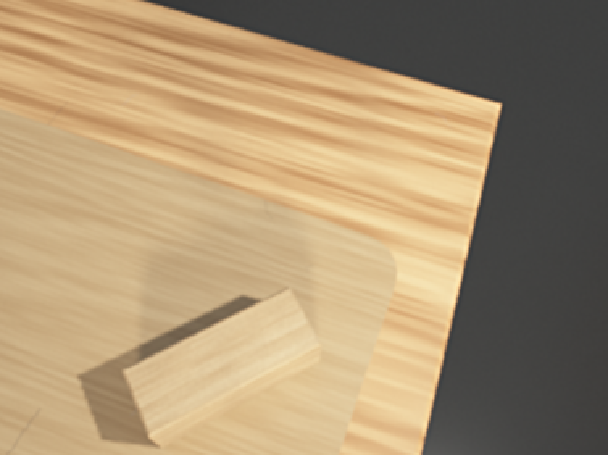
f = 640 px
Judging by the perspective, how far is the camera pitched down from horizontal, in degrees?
64

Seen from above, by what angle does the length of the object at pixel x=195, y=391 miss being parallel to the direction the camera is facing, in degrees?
61

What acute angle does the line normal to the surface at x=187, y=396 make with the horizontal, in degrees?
90

